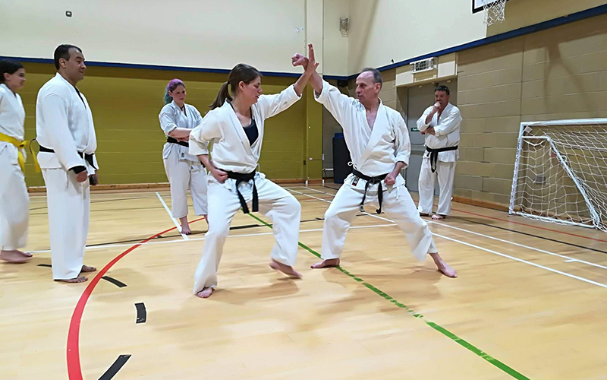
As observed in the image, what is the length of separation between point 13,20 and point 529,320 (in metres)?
9.75

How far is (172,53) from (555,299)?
861cm

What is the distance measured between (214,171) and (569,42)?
16.2ft

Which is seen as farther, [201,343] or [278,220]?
[278,220]

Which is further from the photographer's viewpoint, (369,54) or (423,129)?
(369,54)

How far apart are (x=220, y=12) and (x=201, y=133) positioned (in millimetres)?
7617

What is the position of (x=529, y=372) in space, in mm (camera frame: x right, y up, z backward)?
(952, -770, -1805)

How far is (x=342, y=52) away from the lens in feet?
34.7

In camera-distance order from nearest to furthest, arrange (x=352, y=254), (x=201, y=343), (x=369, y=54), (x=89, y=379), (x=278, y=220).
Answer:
(x=89, y=379) < (x=201, y=343) < (x=278, y=220) < (x=352, y=254) < (x=369, y=54)

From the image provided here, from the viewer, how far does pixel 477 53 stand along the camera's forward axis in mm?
6750

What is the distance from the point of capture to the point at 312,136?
10.3m

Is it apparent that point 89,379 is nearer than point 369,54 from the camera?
Yes

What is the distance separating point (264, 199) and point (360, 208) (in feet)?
2.49

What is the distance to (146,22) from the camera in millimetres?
8945

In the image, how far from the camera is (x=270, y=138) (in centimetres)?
1019

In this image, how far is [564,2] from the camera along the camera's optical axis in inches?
209

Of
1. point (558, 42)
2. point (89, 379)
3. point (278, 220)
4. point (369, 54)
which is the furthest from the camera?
point (369, 54)

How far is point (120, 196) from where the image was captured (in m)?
8.10

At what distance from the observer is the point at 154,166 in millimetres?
9398

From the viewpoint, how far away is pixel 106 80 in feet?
29.2

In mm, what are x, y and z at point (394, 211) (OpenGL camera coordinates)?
(653, -156, -3082)

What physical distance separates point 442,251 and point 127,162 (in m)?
7.41

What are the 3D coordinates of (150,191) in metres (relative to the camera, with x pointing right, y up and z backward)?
(-3.22, -0.02, -9.00)
